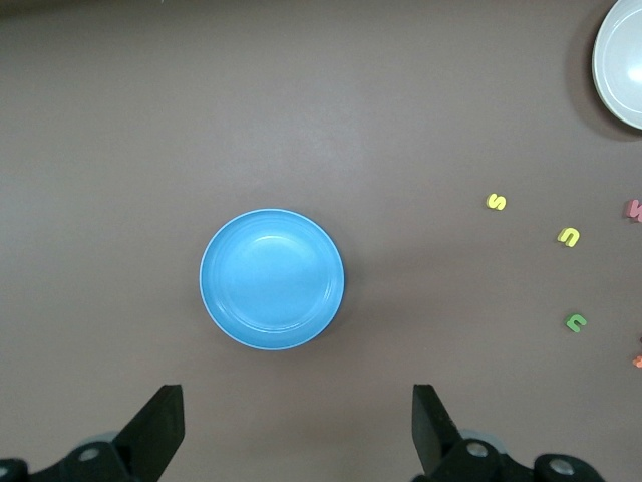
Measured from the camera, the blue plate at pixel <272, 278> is 55 cm away.
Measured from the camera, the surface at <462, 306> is 57 cm away.
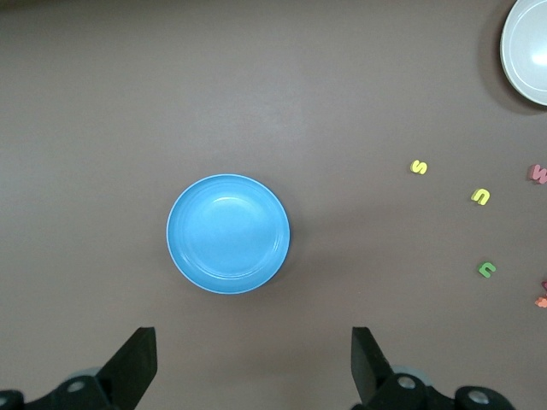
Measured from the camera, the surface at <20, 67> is 52 cm away.
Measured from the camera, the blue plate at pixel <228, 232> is 55 cm away.
